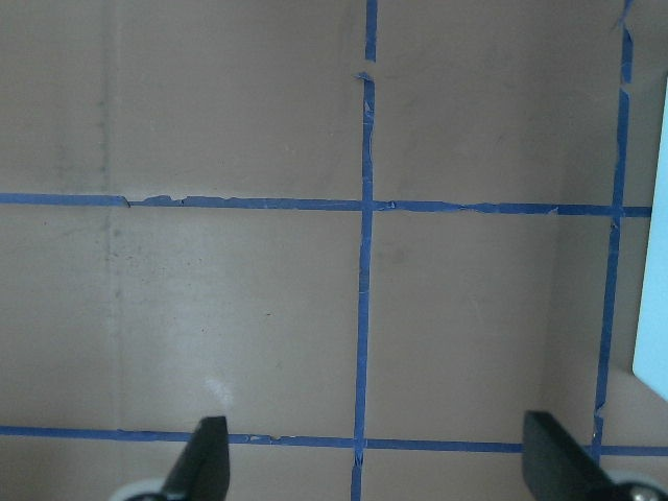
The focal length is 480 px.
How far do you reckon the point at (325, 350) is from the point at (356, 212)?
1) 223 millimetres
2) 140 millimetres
2
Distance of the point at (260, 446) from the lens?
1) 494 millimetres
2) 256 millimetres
1
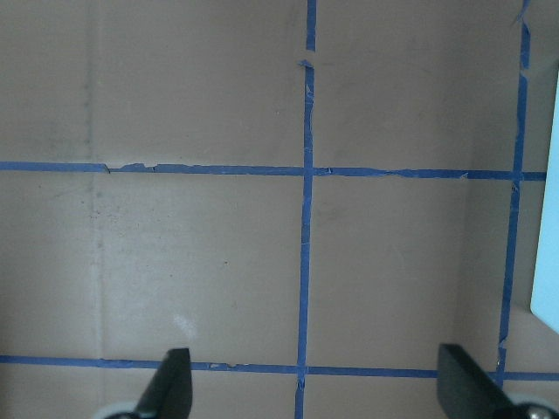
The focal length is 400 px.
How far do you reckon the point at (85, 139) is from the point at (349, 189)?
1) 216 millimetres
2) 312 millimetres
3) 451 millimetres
2
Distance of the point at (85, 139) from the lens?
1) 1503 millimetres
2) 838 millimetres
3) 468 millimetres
3
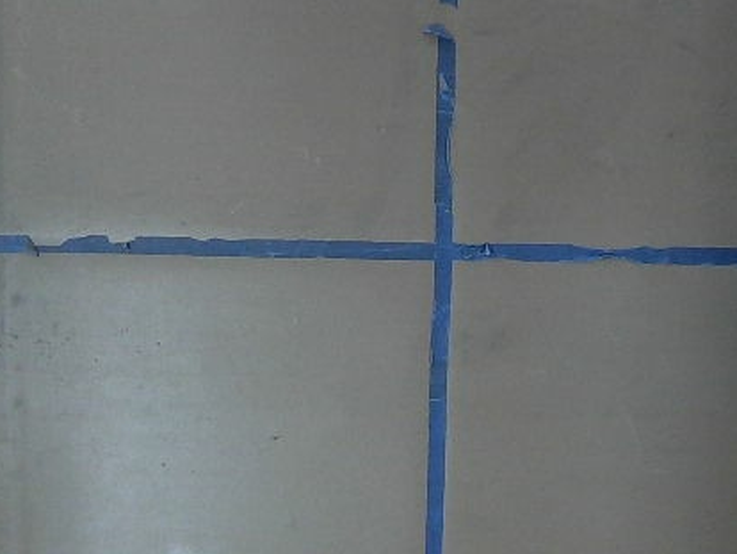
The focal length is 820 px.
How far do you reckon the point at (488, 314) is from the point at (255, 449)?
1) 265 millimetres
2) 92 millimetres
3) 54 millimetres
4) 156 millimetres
4
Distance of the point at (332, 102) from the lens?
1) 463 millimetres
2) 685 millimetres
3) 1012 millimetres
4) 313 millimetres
1
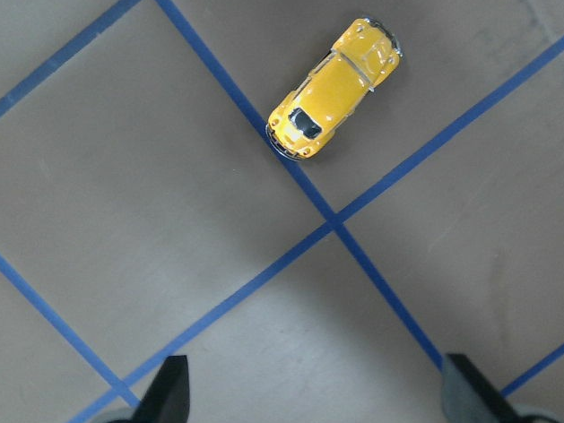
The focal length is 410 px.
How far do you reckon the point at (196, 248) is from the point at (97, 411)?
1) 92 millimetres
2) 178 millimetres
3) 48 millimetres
2
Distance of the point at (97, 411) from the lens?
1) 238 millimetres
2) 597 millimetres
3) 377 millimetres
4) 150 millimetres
3
